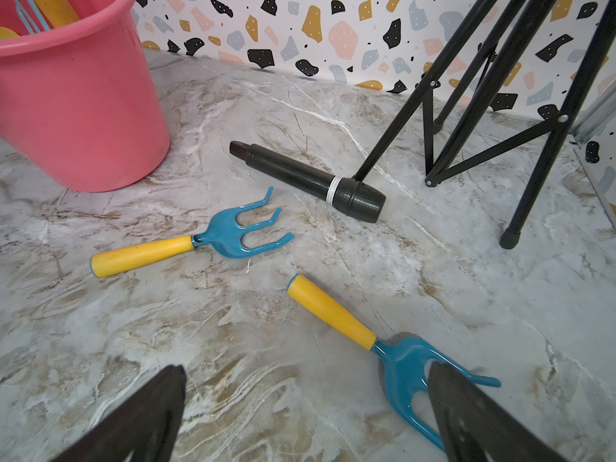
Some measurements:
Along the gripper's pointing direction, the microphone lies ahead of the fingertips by 275 mm.
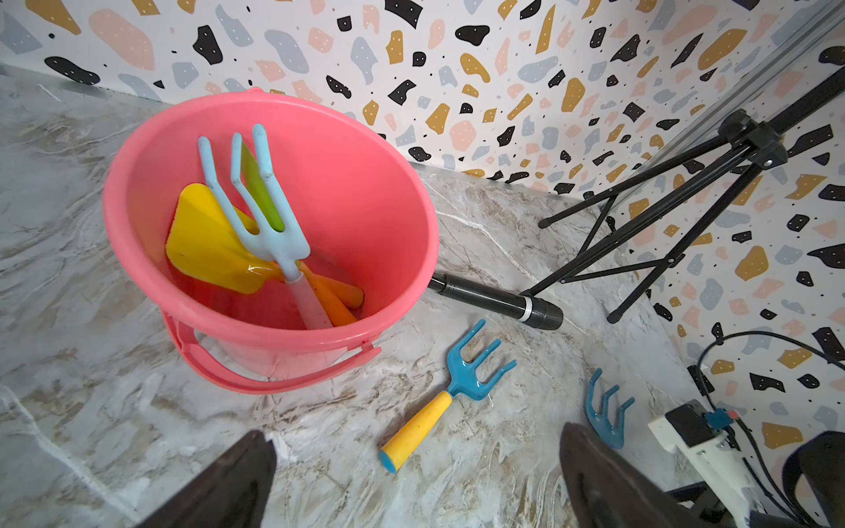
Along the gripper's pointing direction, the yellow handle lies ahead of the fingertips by 185 mm.
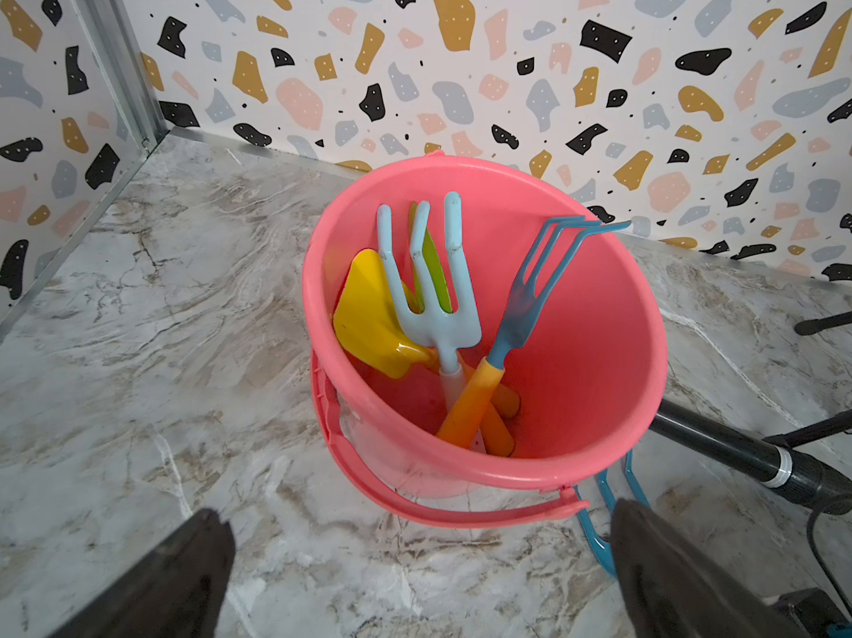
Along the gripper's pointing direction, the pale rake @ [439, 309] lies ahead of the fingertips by 170 mm.
